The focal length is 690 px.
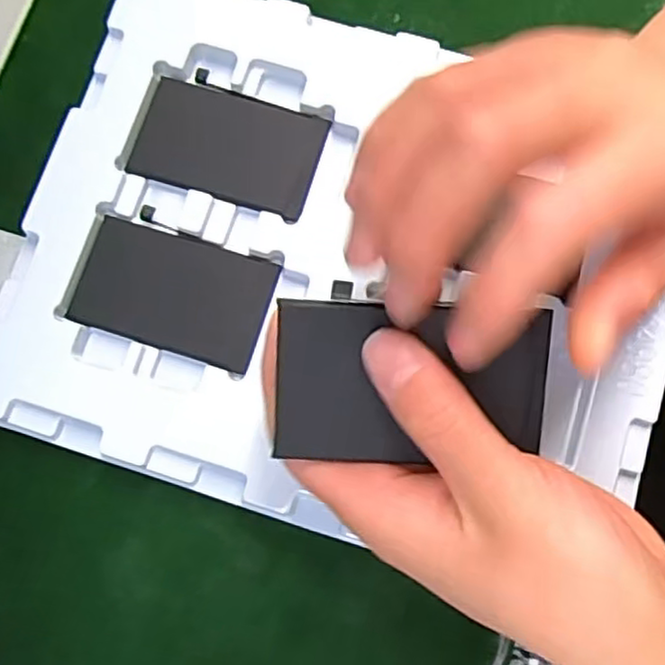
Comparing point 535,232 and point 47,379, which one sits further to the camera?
point 47,379

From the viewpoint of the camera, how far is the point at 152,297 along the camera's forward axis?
29.7 centimetres

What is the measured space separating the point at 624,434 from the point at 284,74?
215mm

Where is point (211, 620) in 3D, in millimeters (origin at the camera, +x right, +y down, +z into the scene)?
(-49, 117, 280)

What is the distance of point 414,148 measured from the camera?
0.171 metres

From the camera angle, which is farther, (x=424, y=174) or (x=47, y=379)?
(x=47, y=379)

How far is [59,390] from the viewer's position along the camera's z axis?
11.19 inches

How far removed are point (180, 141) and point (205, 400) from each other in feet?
0.385

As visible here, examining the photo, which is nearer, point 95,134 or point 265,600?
point 265,600

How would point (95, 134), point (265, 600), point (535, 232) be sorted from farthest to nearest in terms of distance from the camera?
1. point (95, 134)
2. point (265, 600)
3. point (535, 232)

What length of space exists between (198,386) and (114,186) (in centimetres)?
9.7

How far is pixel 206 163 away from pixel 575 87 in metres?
0.178

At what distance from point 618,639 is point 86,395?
21.2 cm

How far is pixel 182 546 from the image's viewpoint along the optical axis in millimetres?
290

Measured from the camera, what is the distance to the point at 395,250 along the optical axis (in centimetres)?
17.4

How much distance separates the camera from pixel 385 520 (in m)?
0.196

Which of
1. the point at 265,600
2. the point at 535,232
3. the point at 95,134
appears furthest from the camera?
the point at 95,134

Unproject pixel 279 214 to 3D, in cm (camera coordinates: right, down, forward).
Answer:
(-2.3, -5.2, 30.0)

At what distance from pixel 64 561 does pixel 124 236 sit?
0.141m

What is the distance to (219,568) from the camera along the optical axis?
0.285 metres

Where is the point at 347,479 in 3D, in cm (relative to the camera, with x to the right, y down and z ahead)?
(0.4, 4.4, 20.5)

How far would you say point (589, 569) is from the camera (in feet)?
0.586

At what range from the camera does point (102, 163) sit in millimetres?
305
